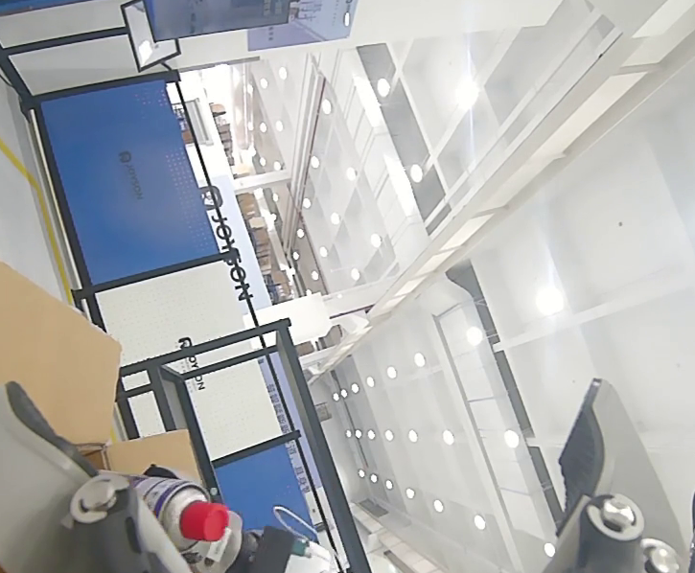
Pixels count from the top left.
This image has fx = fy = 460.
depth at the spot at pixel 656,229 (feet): 15.3
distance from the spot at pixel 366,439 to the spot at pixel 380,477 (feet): 2.1
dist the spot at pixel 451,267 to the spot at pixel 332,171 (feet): 7.0
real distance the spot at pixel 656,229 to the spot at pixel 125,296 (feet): 16.3
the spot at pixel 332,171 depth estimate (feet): 22.0
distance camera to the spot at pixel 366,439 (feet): 22.6
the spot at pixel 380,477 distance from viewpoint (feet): 22.2
